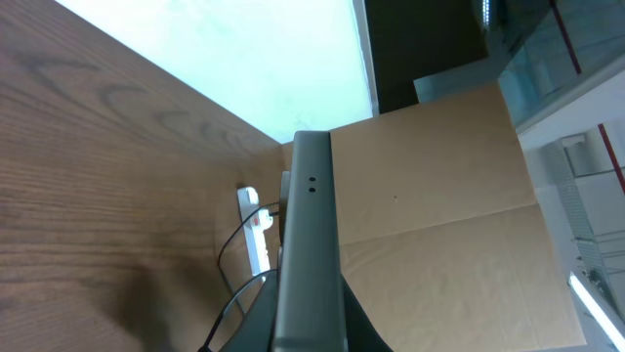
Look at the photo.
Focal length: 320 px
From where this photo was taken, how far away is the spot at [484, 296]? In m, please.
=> 0.962
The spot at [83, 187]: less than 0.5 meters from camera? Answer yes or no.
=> yes
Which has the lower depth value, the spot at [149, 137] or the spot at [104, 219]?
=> spot at [104, 219]
